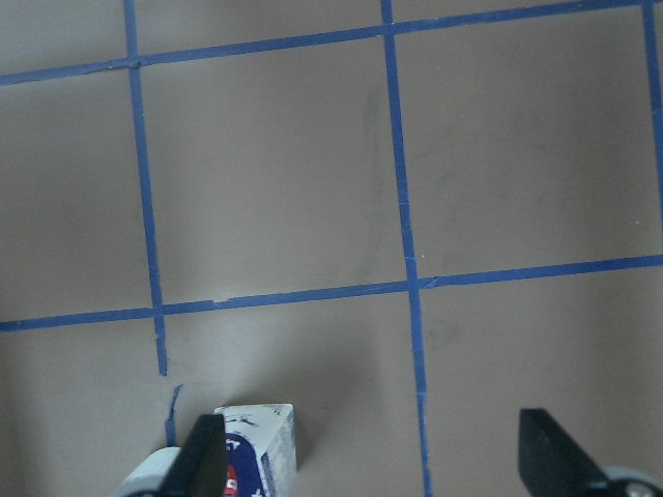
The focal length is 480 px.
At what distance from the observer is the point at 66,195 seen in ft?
1.52

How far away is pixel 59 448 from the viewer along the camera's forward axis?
475 millimetres

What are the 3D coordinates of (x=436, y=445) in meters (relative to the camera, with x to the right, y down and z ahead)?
(0.098, 0.188, 0.460)

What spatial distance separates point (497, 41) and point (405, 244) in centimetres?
20.5

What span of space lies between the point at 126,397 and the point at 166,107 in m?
0.28

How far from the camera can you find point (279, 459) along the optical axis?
16.18 inches

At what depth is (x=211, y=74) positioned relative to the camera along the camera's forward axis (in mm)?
454

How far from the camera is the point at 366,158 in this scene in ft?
1.48

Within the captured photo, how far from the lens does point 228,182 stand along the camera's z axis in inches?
18.03

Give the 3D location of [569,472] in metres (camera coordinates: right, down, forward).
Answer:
(0.055, 0.053, 0.113)

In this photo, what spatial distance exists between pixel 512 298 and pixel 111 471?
1.392 ft

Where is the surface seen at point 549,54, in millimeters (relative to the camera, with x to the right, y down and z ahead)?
(198, -178, 441)

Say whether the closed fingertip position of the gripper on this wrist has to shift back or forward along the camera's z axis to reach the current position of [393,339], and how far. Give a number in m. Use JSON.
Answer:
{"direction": "forward", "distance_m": 0.297}

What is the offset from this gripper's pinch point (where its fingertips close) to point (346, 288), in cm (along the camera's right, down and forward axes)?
(0.0, -2.0, 29.7)

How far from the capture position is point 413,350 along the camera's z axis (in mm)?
457

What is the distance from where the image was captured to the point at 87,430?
1.552 feet

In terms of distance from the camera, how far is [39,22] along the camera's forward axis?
0.46 m

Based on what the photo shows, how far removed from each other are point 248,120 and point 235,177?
0.06m

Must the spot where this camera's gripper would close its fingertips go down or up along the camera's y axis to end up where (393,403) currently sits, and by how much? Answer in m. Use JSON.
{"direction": "down", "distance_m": 0.090}

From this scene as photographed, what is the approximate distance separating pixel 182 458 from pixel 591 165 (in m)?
0.44

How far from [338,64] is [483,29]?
13.7 centimetres

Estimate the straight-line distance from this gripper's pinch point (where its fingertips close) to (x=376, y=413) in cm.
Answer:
31.8
